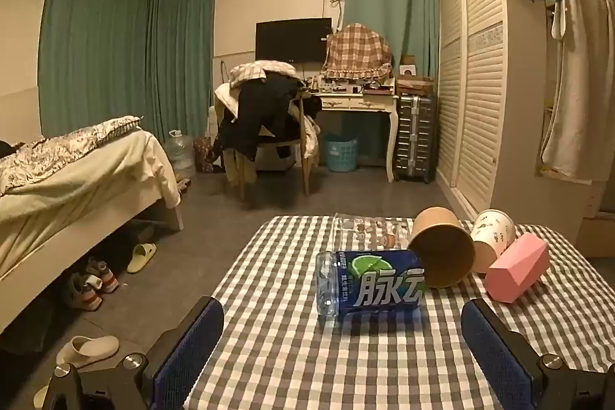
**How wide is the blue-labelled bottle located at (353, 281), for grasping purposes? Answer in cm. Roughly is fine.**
6

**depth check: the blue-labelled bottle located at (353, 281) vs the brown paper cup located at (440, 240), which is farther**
brown paper cup

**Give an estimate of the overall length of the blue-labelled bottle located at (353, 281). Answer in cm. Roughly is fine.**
11

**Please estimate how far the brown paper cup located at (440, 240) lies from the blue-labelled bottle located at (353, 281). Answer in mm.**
160

